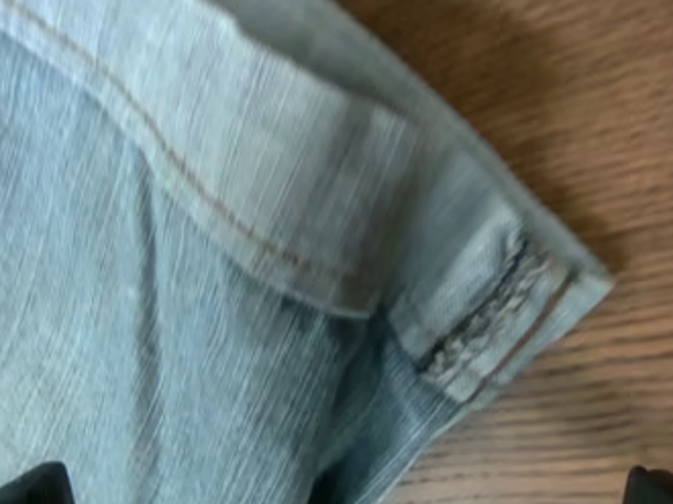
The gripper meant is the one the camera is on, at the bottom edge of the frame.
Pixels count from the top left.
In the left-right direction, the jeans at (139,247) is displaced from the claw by 5 centimeters to the left.
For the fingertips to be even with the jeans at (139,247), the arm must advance 7 centimeters.
